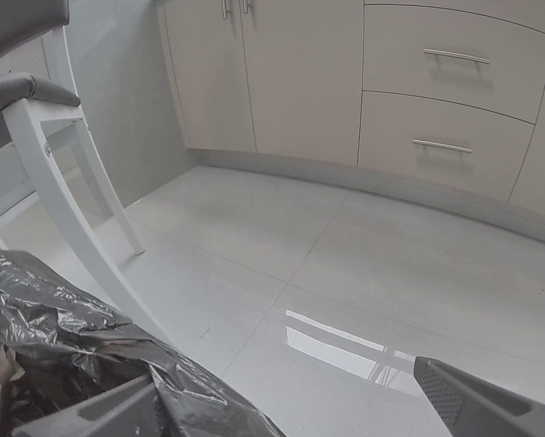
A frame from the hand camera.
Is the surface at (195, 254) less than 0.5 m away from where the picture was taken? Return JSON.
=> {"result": false}
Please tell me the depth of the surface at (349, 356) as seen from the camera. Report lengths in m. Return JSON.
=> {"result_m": 0.327}
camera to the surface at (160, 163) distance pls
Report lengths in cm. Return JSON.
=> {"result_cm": 99.1}
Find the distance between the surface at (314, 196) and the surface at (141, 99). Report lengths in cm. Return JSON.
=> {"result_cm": 78.5}
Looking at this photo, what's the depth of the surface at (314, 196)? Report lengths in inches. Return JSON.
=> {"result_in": 30.8}
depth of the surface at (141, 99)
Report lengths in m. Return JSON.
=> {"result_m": 0.839}
